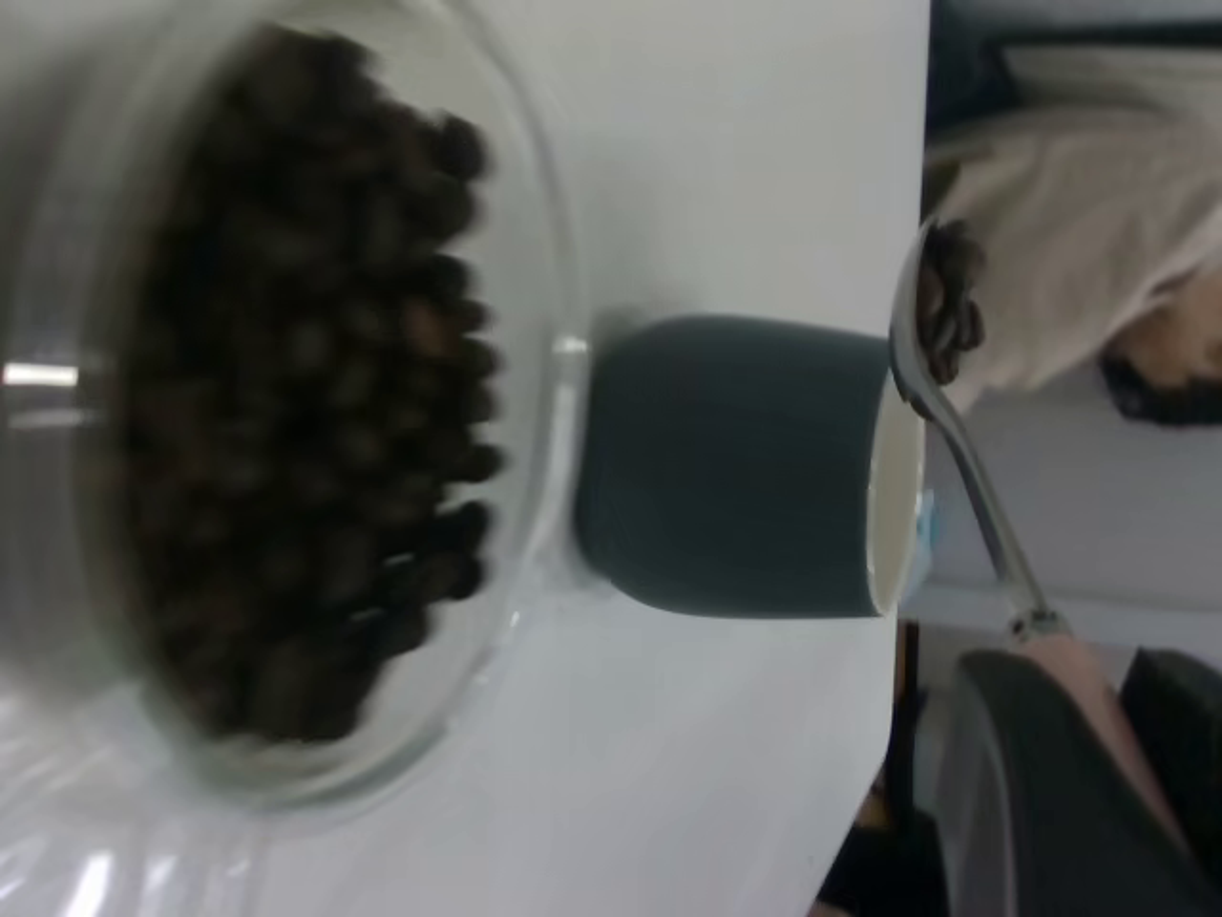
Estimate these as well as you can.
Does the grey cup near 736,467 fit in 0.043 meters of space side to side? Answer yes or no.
no

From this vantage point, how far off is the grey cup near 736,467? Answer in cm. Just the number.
32.1

